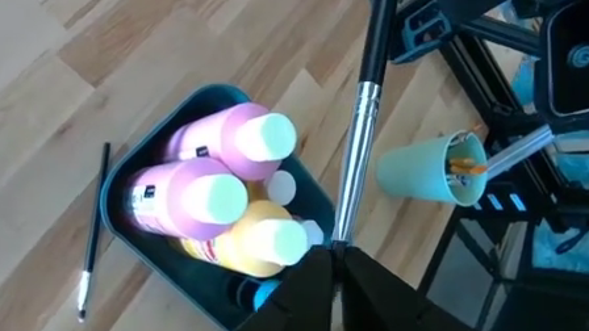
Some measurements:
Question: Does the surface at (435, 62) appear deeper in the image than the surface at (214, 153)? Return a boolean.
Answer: True

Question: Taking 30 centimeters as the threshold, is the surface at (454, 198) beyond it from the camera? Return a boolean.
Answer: True

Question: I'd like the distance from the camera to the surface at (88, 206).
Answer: Around 33.8 centimeters.

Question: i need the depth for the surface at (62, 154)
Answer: Around 33.0 centimeters.

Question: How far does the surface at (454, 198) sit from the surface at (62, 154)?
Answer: Around 37.0 centimeters.

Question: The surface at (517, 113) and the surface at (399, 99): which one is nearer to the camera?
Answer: The surface at (399, 99).

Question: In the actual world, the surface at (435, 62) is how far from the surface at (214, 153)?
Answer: Around 45.0 centimeters.

